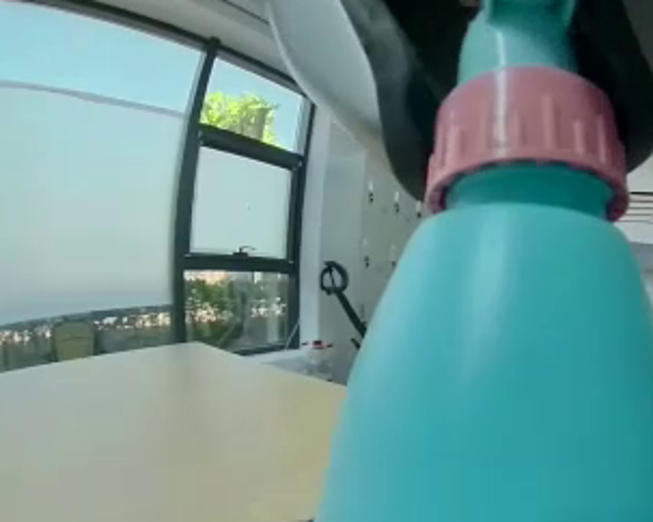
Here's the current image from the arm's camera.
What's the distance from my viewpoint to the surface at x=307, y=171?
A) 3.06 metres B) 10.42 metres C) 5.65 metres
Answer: A
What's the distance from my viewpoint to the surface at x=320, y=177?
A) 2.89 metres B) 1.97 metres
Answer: A
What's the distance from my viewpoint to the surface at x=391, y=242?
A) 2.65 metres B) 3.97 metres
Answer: A
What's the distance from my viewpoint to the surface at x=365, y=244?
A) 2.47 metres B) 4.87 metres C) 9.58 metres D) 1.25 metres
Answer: A
